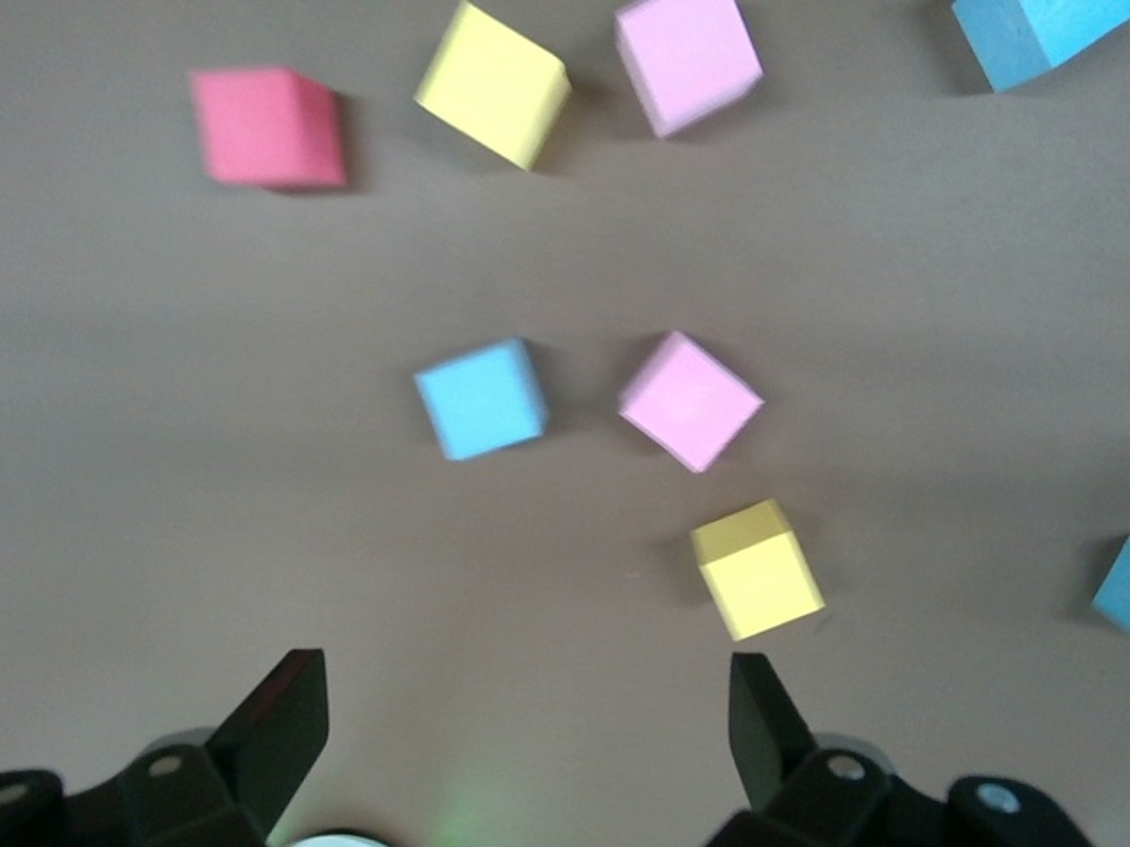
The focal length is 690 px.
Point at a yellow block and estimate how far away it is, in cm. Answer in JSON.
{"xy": [491, 83], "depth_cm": 38.8}
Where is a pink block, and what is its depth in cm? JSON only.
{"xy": [265, 119], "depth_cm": 40.6}
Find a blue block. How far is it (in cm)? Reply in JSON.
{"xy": [484, 401], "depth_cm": 43.7}
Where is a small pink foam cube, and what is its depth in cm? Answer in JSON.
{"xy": [689, 53], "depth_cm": 38.1}
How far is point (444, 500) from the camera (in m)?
0.524
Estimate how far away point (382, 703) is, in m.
0.577
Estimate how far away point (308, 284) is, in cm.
48.9
